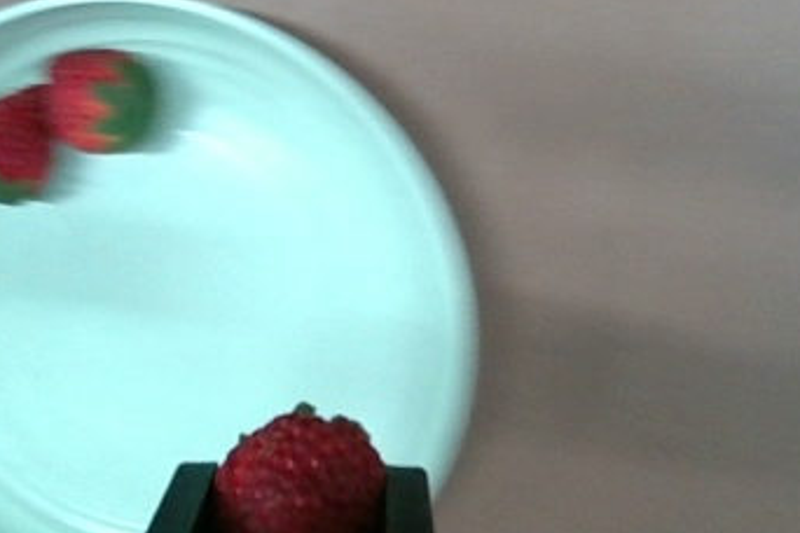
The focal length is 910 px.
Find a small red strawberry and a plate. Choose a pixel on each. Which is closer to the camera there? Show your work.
Small red strawberry: at (298, 489), depth ≈ 14.1 cm
Plate: at (29, 361), depth ≈ 29.5 cm
Depths: 14.1 < 29.5
Answer: small red strawberry
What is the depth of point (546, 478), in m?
0.289
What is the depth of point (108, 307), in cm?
28.8
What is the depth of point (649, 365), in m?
0.278
